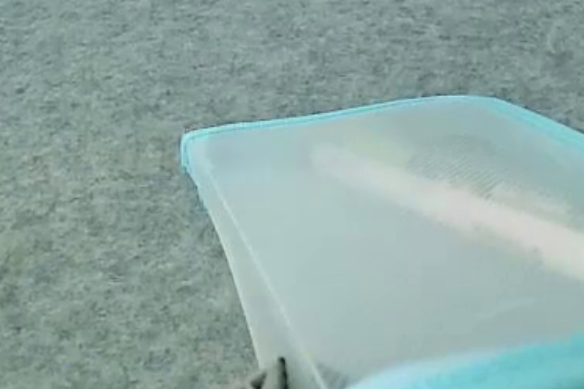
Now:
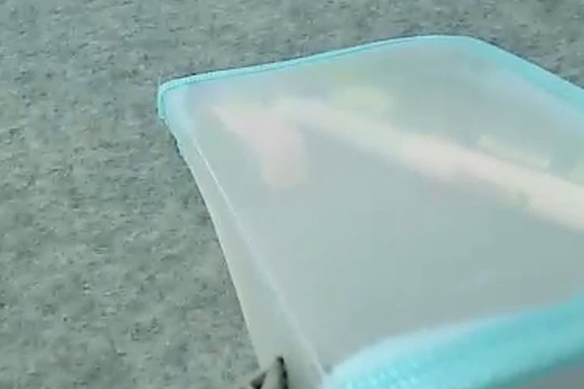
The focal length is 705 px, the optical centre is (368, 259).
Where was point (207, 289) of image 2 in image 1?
[220, 321]
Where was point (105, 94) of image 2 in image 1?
[127, 127]
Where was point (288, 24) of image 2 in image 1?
[307, 66]
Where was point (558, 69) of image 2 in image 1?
[567, 122]
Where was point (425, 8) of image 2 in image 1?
[439, 57]
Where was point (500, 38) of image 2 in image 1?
[510, 88]
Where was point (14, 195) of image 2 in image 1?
[35, 221]
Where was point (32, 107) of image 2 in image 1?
[55, 136]
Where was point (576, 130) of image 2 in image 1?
[583, 183]
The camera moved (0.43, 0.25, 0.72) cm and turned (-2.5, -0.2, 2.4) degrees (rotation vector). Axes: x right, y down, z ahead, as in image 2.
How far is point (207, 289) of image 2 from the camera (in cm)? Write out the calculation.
In image 1: (220, 321)
Lens distortion: small
With the camera's turn undone = (220, 321) rotated by (2.5, 0.2, -2.4) degrees = (225, 296)
Shift in x = 225 - 207 = 18 px
Pixels from centre = 225 - 368 = -143 px
Depth = (focal length · move right - pixels from centre · move ahead) / shift = (705 · 0.43 - (-143) · 0.72) / 18 = (303.15 - (-102.96)) / 18 = 406.11 / 18 = 22.6 cm
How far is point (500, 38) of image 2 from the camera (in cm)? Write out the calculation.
In image 1: (510, 88)
Lens distortion: small
With the camera's turn undone = (510, 88) rotated by (2.5, 0.2, -2.4) degrees = (506, 49)
Shift in y = 49 - 38 = 11 px
Pixels from centre = 49 - 259 = -210 px
Depth = (focal length · move down - pixels from centre · move ahead) / shift = (705 · 0.25 - (-210) · 0.72) / 11 = (176.25 - (-151.2)) / 11 = 327.45 / 11 = 29.8 cm
